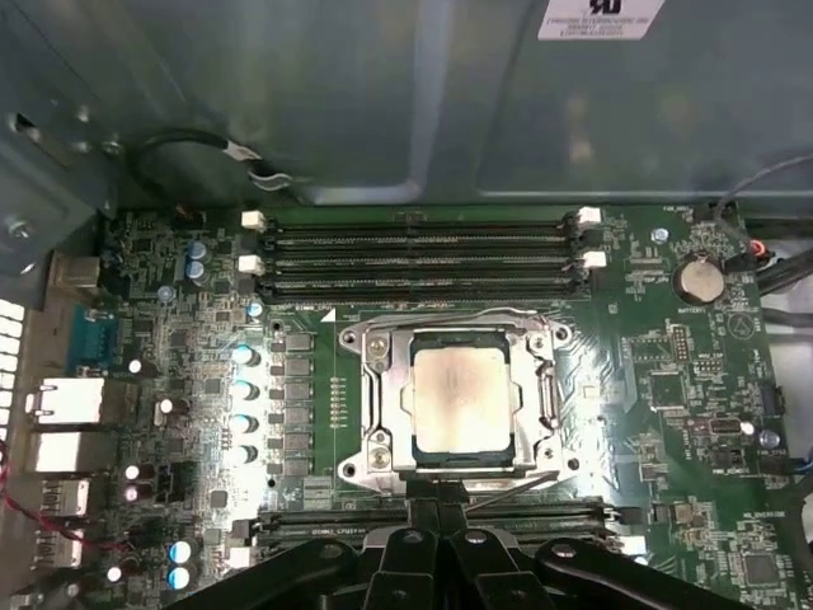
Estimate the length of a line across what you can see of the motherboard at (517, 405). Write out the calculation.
True size: about 30.5 cm
Endpoints: (38, 407), (783, 405)
Apparent size = sqrt((783 - 38)^2 + (407 - 405)^2) = 745 px
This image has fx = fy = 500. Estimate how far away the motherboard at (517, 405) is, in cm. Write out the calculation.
Distance from the camera = focal length * true size / apparent size = 500 * 30.5 / 745 = 20.5 cm
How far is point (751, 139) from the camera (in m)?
0.193
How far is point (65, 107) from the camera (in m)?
0.161
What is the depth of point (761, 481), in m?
0.215
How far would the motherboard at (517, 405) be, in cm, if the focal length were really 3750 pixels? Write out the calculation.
Distance from the camera = focal length * true size / apparent size = 3750 * 30.5 / 745 = 153.5 cm
